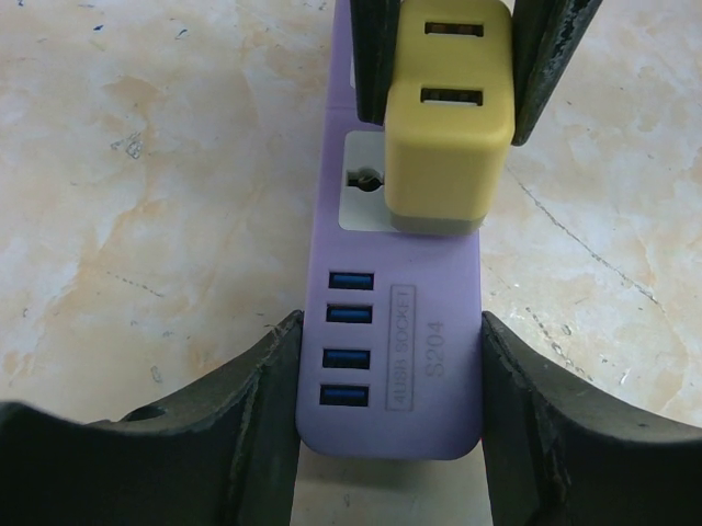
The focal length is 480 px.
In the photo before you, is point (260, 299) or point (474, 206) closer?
point (474, 206)

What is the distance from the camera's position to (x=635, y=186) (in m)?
0.179

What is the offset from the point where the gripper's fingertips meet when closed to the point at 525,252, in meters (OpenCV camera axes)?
(0.052, -0.023, 0.021)

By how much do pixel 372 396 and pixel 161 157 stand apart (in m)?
0.123

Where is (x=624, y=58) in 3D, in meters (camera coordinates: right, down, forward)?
(0.123, -0.092, 0.202)

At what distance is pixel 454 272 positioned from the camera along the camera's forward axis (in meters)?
0.131

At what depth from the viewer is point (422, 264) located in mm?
133

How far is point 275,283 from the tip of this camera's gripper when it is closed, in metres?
0.044

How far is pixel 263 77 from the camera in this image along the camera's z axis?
7.77 inches

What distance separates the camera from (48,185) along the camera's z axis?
180mm

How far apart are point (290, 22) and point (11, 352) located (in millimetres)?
164

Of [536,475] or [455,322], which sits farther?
[455,322]

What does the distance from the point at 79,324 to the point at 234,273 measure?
0.052 meters

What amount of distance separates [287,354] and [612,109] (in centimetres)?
17.2

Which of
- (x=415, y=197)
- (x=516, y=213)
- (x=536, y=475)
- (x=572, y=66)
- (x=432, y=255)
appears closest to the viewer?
(x=536, y=475)

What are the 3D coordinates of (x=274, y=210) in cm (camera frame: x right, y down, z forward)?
(-2.7, -1.9, 17.6)

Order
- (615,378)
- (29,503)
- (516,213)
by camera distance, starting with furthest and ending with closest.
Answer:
(516,213)
(615,378)
(29,503)

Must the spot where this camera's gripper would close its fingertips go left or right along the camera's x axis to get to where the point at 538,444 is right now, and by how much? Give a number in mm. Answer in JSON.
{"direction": "right", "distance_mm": 20}

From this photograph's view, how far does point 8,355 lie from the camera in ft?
0.522

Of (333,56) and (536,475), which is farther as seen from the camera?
(333,56)

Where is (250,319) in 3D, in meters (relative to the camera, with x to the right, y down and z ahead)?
(-0.033, 0.019, 0.162)

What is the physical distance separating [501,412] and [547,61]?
77mm

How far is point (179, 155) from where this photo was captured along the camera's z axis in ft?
0.606

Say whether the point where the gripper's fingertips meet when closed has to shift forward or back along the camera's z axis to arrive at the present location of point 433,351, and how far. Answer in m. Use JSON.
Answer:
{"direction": "back", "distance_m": 0.024}

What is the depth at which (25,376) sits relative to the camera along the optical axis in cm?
15.7

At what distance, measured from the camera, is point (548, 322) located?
16.1 centimetres

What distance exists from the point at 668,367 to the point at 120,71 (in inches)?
9.32
